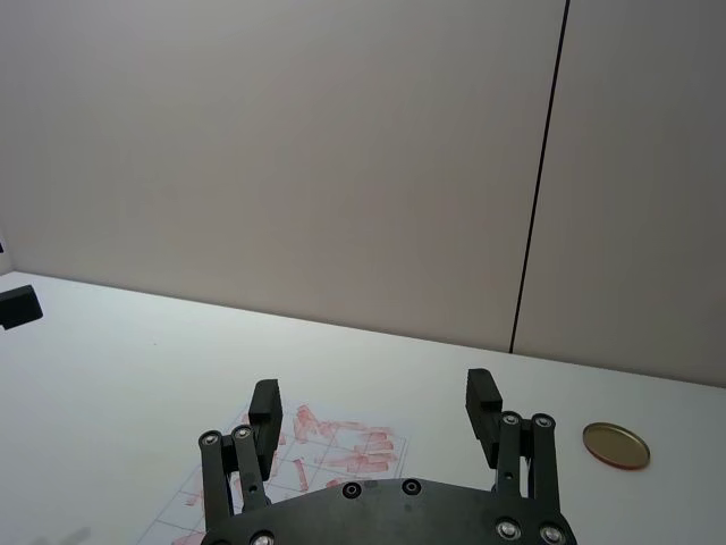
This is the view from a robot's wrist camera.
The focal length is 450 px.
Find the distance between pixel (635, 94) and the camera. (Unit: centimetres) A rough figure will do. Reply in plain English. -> Pixel (635, 94) lies at roughly 54 centimetres from the camera.
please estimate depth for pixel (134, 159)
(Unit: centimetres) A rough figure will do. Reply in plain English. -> The z-distance from the camera to pixel (134, 159) is 73 centimetres.
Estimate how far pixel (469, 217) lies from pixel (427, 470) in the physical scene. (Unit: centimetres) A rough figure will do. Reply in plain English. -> The distance of pixel (427, 470) from pixel (469, 217) is about 34 centimetres.
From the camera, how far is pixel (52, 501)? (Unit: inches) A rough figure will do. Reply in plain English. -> Pixel (52, 501) lies at roughly 16 inches from the camera.
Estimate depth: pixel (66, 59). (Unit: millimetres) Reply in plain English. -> In camera coordinates, pixel (66, 59) has a depth of 695 millimetres.
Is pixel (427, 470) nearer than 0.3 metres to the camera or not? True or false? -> false
